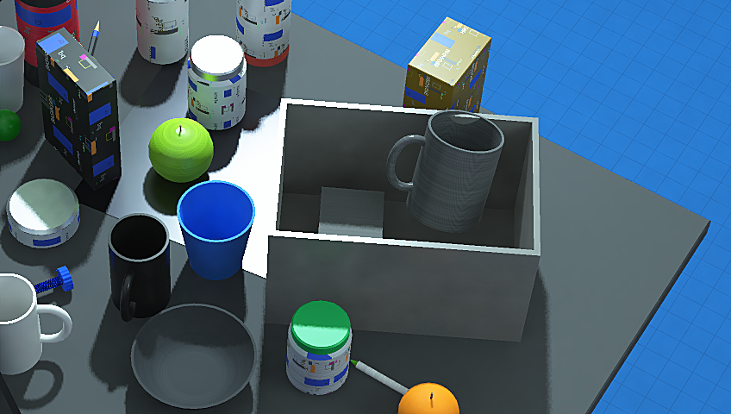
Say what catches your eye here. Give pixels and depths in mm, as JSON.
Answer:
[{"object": "mug", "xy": [135, 274], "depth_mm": 2140}, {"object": "pen", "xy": [379, 377], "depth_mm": 2171}]

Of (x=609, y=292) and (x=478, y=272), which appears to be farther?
(x=609, y=292)

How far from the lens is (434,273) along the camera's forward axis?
212.3 centimetres

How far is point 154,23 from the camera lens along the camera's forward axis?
238.7cm

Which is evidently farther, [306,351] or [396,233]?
[396,233]

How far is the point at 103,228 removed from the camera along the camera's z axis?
2.29 m

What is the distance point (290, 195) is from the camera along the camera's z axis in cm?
232.9

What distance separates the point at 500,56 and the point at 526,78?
0.07m

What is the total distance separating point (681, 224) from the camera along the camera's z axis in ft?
7.70

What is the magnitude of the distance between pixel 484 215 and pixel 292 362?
34.6 cm

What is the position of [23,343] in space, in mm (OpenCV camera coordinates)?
(-380, 152, 2112)

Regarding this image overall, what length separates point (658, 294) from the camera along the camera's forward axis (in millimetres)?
2278

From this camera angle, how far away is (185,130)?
2291 mm

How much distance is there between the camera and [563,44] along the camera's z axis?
3.71 m

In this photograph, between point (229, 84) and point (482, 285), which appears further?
point (229, 84)

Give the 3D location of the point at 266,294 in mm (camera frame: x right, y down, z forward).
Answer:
(-113, 100, 2169)

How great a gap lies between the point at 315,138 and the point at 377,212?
11.5 centimetres

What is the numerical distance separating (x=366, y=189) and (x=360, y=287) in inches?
7.99
